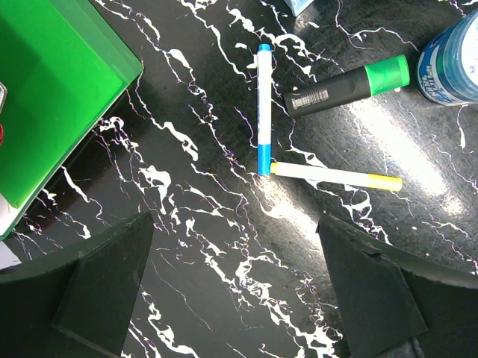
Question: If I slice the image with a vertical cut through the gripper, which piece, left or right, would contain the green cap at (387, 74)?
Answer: right

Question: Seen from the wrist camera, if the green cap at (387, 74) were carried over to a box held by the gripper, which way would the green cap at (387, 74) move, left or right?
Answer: left

